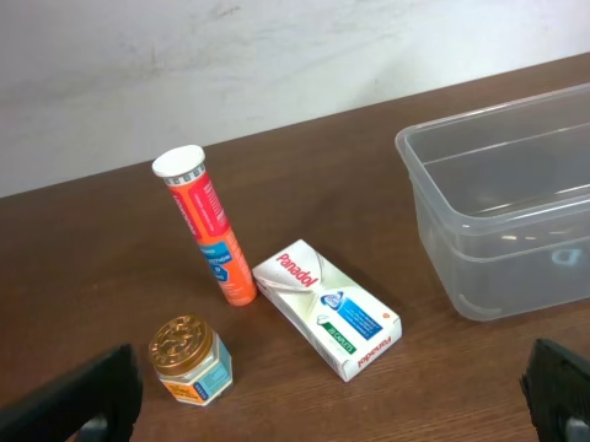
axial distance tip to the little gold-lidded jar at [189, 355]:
111 mm
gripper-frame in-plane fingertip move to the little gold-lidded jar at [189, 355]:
89 mm left and 108 mm down
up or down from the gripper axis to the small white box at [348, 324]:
down
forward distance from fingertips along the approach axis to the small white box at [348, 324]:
139 mm
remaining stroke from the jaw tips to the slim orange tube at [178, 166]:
174 mm
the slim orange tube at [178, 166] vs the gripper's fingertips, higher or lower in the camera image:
higher
